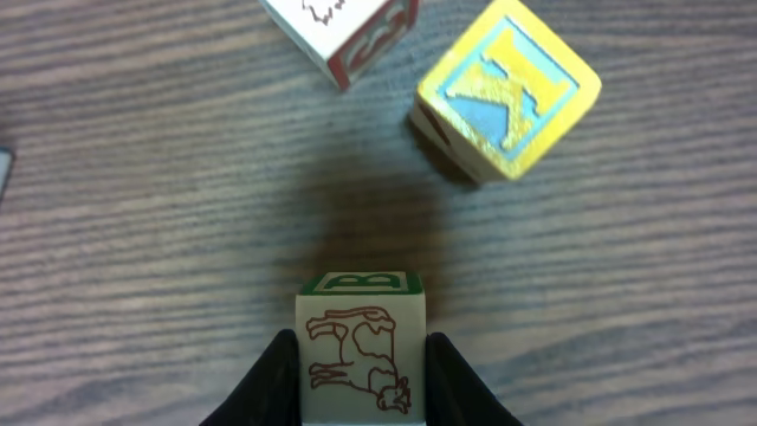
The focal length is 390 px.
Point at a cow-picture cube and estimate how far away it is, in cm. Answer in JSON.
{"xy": [361, 308], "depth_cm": 8.5}
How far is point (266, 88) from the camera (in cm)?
11.6
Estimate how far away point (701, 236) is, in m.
0.112
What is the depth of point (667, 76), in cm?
11.1
